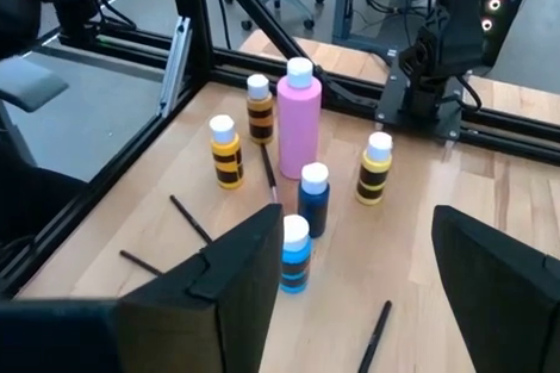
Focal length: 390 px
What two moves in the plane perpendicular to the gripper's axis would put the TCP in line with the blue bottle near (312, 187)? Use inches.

1.0 in left, 4.4 in down

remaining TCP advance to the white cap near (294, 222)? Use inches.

8.2 in

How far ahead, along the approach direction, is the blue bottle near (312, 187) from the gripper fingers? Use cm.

26.0 cm

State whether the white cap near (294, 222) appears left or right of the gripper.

left

